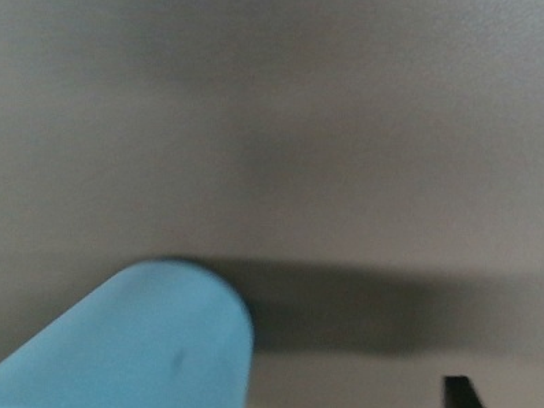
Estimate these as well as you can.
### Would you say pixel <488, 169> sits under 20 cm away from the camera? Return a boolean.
true

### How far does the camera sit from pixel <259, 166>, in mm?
168 mm

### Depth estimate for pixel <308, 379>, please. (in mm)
199 mm

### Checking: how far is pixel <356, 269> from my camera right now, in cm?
17.6 cm

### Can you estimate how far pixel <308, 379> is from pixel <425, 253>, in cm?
6.8 cm

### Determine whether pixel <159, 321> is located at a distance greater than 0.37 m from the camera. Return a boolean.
false

